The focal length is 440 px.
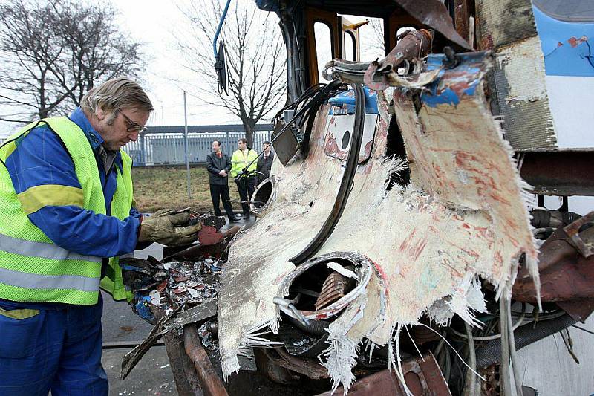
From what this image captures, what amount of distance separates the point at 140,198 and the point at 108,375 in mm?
10378

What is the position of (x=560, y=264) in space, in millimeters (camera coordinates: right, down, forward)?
(805, 204, 1343)

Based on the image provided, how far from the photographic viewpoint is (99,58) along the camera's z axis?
627 inches

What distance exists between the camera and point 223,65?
11.6 ft

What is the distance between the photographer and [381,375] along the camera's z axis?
1465 millimetres

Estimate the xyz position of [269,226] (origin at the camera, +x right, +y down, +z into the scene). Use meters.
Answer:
(-0.17, 0.17, 2.64)

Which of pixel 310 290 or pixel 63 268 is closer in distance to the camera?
pixel 310 290

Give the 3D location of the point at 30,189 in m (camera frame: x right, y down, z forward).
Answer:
(-1.16, -0.04, 1.92)

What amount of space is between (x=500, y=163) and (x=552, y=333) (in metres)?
1.03

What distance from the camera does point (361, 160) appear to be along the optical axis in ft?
6.88

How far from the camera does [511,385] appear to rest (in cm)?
186

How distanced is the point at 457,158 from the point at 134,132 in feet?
5.68

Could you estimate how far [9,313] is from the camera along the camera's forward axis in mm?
1979

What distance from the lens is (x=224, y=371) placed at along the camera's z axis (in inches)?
60.2

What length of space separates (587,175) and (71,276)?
7.05 feet

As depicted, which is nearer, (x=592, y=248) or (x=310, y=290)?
(x=592, y=248)

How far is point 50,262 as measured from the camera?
201 cm

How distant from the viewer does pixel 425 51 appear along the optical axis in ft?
4.48

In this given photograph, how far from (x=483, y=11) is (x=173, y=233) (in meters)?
1.82

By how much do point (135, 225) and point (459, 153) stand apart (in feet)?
5.33

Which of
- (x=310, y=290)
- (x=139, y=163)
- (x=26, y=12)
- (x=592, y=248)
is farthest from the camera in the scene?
(x=139, y=163)

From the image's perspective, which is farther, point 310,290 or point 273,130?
point 273,130

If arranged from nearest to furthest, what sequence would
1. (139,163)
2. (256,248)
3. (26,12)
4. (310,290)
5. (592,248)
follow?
(592,248) → (310,290) → (256,248) → (26,12) → (139,163)
